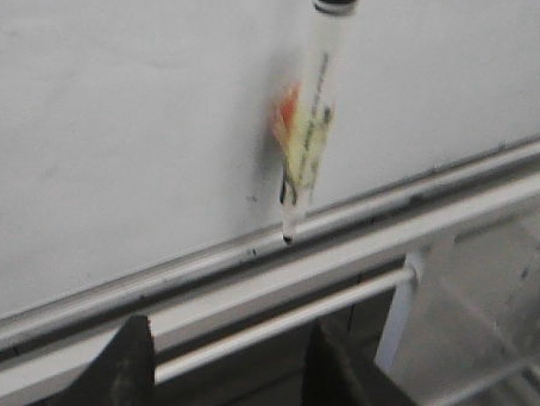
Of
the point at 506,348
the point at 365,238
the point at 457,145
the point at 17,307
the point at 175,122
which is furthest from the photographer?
the point at 506,348

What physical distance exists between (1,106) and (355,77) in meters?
0.152

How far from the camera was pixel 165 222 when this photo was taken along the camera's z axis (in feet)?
0.900

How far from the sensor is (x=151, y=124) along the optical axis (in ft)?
0.764

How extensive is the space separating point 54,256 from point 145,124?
7.5cm

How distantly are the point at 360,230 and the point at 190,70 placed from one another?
0.577ft

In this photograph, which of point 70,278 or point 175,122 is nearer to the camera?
point 175,122

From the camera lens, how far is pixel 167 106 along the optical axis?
23.1 cm

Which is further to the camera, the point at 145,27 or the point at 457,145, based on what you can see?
the point at 457,145

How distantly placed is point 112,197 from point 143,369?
16.2 cm

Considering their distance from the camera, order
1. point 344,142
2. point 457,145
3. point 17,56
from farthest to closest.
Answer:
point 457,145 → point 344,142 → point 17,56

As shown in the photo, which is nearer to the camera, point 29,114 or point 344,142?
point 29,114

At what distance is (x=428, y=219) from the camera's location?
15.34 inches

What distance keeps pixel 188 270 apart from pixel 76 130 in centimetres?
10.8

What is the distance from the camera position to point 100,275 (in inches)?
10.93

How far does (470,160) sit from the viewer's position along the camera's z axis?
14.29 inches

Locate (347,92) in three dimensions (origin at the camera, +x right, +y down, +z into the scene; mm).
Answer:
(36, -52, 275)

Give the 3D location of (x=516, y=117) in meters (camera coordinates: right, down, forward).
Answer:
(0.144, -0.050, 0.355)

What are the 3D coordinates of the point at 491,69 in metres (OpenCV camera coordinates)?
(0.115, -0.069, 0.313)

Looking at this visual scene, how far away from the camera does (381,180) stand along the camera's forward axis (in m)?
0.334

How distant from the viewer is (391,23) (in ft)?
0.850

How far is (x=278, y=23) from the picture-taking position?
23.1cm

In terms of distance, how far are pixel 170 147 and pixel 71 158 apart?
0.135ft
